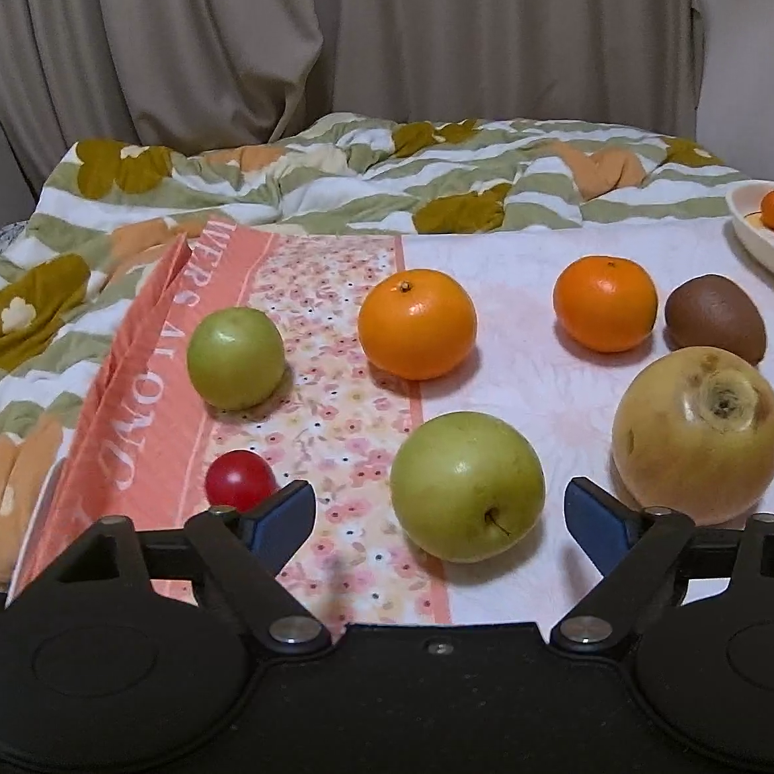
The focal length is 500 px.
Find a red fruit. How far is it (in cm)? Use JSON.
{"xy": [240, 480], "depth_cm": 18.2}
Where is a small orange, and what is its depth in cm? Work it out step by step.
Pixel: (416, 324)
Edges: (357, 324), (476, 324)
Size in pixels = 476 - 357 = 119 px
Real size ≈ 5.7 cm
Distance from the camera = focal length · real size / size in pixels = 500 · 5.7 / 119 = 23.9 cm
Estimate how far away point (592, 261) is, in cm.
25.0
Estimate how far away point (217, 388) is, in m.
0.222
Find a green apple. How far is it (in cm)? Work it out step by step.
Pixel: (464, 476)
Edges: (398, 519), (534, 452)
Size in pixels = √((534 - 398)² + (519 - 452)²) = 152 px
Real size ≈ 5.2 cm
Distance from the camera = focal length · real size / size in pixels = 500 · 5.2 / 152 = 17.1 cm
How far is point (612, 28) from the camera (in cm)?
115.4
